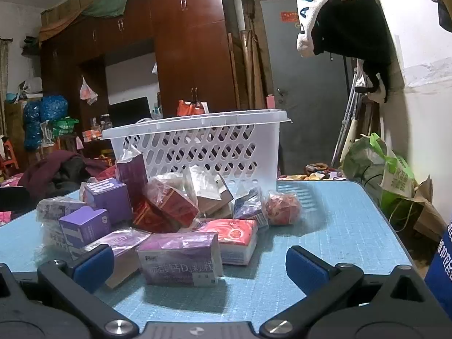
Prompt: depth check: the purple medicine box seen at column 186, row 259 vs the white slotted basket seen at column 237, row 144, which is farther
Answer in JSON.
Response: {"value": "white slotted basket"}

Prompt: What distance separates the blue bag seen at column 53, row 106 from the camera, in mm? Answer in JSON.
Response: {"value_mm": 2857}

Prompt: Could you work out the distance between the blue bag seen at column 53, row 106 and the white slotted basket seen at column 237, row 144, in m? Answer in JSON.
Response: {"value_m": 3.230}

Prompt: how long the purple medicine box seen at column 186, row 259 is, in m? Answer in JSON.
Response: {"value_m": 0.066}

